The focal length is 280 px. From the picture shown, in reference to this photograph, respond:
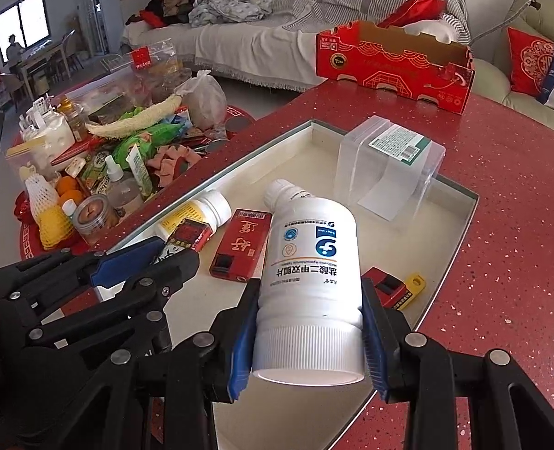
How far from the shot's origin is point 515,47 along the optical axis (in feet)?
2.478

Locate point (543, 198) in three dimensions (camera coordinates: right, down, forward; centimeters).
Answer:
(34.8, -3.0, 25.0)

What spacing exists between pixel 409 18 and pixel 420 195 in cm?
114.7

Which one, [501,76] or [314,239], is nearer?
[314,239]

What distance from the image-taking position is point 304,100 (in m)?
0.425

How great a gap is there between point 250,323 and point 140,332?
0.044 metres

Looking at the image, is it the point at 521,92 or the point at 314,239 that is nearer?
the point at 314,239

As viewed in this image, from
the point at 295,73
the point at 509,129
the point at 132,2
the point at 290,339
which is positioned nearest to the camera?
the point at 290,339

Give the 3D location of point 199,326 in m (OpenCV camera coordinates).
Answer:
(-0.058, 0.074, 0.194)

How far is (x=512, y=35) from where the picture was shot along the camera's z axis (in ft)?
2.471

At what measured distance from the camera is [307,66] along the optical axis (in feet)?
3.845

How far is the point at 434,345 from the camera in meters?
0.067

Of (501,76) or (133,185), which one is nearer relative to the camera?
(133,185)

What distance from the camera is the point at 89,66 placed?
322.6 cm

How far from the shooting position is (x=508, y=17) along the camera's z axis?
76.7cm

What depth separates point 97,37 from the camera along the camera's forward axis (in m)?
3.304

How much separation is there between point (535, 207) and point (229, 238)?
0.357 meters

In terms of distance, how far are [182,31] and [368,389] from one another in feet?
7.164

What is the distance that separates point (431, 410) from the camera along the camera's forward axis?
0.046m

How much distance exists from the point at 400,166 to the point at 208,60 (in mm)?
1731

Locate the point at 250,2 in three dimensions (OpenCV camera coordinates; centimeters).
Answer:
(-21.9, -143.3, 143.6)

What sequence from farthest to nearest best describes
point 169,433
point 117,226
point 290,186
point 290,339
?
point 117,226 > point 290,186 > point 290,339 > point 169,433

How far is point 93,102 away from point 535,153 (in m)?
1.028
